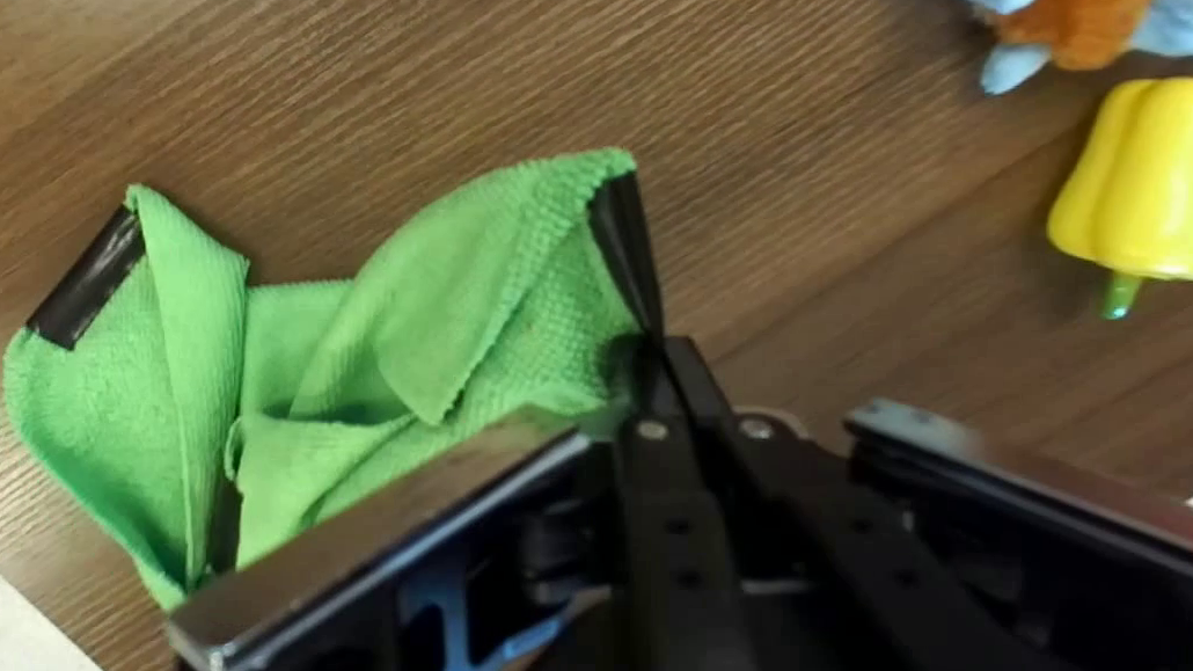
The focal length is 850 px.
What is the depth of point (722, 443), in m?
0.128
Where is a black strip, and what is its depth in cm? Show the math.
Pixel: (60, 321)
Edge pixels: (47, 338), (136, 219)
Size in the image = sqrt((136 - 47)^2 + (338 - 219)^2) = 149 px
Actual size: about 4.8 cm
Depth = focal length * actual size / size in the image = 850 * 4.8 / 149 = 27.4 cm
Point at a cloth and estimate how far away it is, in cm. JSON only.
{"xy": [292, 391], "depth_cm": 27.2}
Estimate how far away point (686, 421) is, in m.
0.137
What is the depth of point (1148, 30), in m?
0.226
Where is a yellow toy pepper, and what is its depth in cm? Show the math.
Pixel: (1156, 202)
Edge pixels: (1155, 80), (1155, 277)
Size in the image = 277 - 80 = 197 px
Actual size: about 5.6 cm
Depth = focal length * actual size / size in the image = 850 * 5.6 / 197 = 24.2 cm
